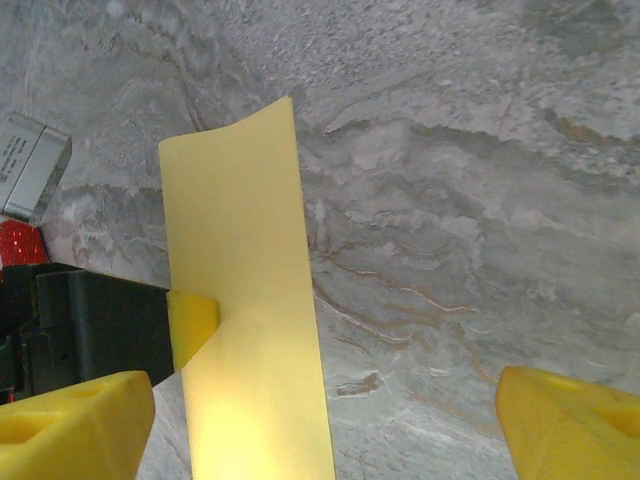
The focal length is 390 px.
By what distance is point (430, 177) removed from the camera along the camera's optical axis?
0.130m

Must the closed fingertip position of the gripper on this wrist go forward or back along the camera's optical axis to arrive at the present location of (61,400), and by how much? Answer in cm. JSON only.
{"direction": "back", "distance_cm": 1.9}

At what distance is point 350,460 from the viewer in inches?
6.20

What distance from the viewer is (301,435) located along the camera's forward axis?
17.6 cm

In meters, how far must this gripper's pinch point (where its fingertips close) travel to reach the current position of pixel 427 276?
0.057

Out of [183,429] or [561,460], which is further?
[183,429]

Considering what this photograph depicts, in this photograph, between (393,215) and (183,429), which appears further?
(183,429)

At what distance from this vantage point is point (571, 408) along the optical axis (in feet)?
0.229

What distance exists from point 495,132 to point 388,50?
0.051m

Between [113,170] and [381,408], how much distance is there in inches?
10.76

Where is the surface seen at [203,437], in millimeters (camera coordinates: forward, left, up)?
(232, 71, -118)

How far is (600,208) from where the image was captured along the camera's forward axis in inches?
3.91

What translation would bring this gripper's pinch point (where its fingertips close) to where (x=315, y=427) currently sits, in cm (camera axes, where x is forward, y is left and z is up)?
(7.7, 0.4, -4.6)

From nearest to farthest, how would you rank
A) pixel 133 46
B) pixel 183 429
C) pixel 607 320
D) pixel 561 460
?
1. pixel 561 460
2. pixel 607 320
3. pixel 183 429
4. pixel 133 46

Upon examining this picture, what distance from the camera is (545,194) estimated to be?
10.8 cm

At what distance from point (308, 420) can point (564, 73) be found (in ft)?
0.523

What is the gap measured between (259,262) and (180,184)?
0.282ft

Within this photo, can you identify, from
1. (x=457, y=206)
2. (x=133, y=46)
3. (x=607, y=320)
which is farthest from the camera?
(x=133, y=46)

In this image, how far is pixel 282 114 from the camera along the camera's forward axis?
0.176m

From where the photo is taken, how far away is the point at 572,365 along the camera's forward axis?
0.105 meters

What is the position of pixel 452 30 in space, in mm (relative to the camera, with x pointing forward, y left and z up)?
(123, -42, 67)

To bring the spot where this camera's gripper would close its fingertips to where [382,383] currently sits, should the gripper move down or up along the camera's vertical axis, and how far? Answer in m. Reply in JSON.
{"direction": "down", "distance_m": 0.018}

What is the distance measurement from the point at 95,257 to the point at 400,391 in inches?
11.99

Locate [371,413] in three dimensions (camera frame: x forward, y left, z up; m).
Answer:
(0.150, -0.019, -0.067)

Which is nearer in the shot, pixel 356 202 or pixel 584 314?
pixel 584 314

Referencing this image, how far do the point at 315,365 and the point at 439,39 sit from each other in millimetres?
133

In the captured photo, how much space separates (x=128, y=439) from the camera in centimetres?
8.3
